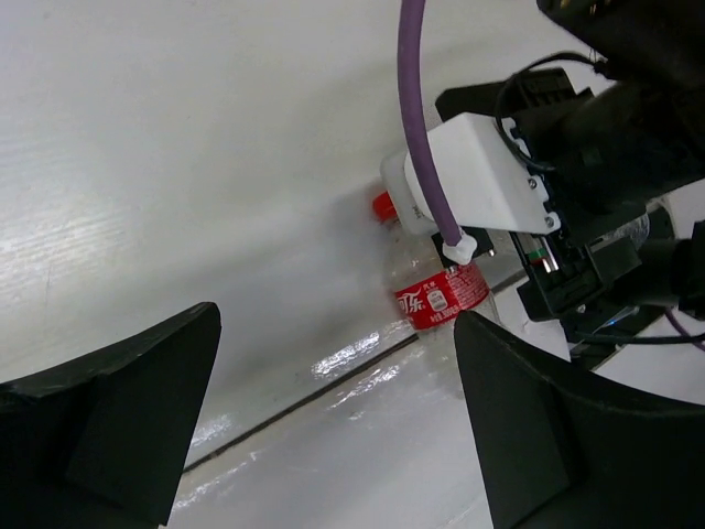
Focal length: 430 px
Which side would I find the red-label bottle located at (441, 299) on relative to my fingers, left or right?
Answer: Right.
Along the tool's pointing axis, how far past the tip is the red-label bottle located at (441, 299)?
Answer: 8.3 cm.
